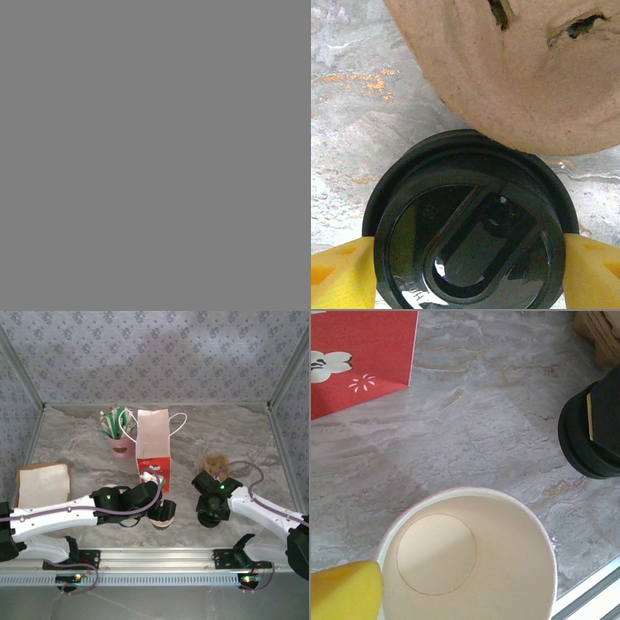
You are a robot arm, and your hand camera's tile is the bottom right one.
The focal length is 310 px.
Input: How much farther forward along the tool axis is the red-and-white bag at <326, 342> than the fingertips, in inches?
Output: 3.8 in
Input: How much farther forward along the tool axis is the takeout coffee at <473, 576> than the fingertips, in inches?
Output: 4.2 in
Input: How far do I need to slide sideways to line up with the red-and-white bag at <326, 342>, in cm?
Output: left 9.2 cm
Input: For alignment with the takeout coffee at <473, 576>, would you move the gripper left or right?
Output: left
